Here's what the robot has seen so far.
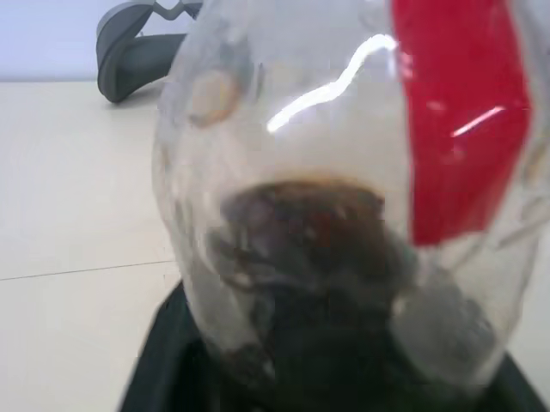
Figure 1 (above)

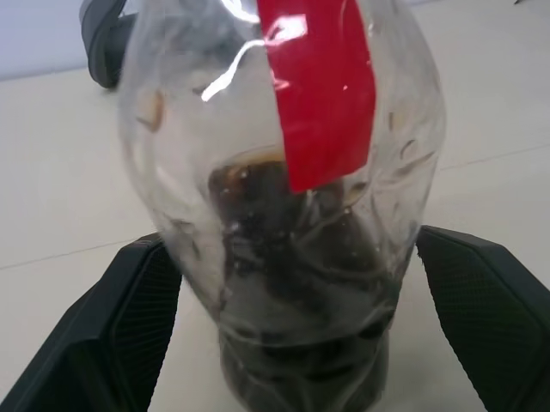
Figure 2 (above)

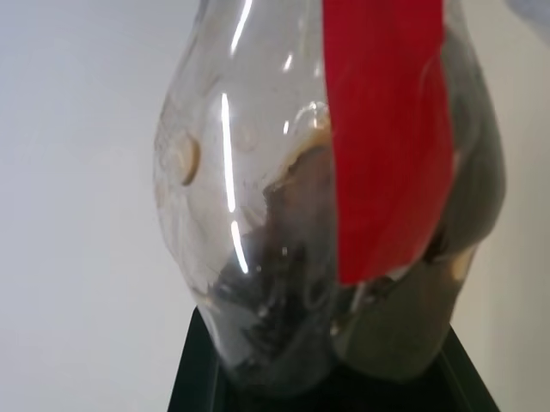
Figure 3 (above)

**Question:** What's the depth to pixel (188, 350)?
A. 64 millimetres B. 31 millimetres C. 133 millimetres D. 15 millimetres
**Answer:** A

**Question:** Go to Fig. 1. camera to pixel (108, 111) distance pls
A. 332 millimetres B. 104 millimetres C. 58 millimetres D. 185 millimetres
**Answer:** A

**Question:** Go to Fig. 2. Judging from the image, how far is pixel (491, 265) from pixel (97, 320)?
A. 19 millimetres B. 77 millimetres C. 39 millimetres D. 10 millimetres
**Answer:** B

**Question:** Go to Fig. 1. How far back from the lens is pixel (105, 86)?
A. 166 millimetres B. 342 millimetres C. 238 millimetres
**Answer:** B

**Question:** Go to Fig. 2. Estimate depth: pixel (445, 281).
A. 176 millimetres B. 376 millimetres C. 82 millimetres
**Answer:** C

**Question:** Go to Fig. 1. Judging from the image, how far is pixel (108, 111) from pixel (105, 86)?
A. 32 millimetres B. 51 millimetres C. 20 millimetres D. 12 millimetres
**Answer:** A

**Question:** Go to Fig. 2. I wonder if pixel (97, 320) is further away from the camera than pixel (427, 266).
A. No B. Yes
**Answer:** A

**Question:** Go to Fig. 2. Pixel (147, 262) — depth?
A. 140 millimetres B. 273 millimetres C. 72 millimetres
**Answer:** C

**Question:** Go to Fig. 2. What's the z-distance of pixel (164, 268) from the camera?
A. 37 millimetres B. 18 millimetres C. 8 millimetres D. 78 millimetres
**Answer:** D

